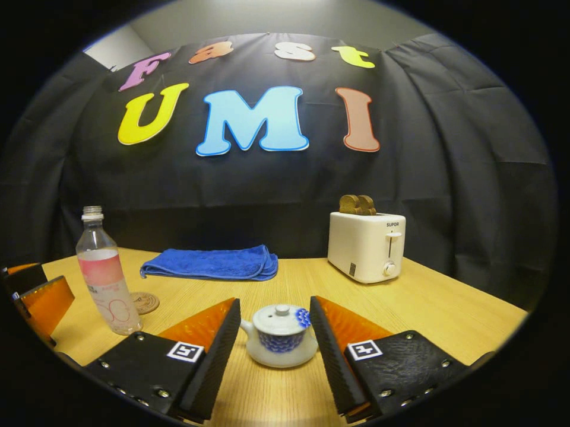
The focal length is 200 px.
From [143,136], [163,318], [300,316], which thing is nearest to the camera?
[300,316]

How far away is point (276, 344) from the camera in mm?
134

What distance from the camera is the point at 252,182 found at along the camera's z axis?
21.10 inches

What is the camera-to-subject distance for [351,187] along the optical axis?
57.3 centimetres

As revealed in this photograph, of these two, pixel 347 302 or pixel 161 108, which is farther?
pixel 161 108

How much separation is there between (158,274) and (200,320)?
383mm

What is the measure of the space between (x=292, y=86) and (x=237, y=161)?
37.5 cm

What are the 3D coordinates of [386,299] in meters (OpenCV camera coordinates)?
(0.192, 0.178, 0.283)

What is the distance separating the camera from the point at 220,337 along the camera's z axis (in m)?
0.08

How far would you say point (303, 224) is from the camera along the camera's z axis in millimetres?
562

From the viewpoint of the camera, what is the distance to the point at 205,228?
0.54 meters

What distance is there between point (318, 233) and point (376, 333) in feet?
1.61

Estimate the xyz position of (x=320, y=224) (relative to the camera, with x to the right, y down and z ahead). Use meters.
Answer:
(0.107, 0.037, 0.567)

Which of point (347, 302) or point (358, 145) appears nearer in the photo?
point (347, 302)

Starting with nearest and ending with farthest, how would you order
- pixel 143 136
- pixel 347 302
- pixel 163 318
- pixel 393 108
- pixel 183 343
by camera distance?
1. pixel 183 343
2. pixel 163 318
3. pixel 347 302
4. pixel 143 136
5. pixel 393 108

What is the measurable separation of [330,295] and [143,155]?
0.71 metres

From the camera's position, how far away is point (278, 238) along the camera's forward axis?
22.02 inches

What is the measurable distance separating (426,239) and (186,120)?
1003 mm

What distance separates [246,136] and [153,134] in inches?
13.01

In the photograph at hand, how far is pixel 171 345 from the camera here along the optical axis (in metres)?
0.06

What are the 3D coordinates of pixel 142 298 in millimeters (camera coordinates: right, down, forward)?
(-261, 178, 243)

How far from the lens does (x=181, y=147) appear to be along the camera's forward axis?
1.654 ft

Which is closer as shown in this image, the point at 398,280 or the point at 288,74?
the point at 398,280
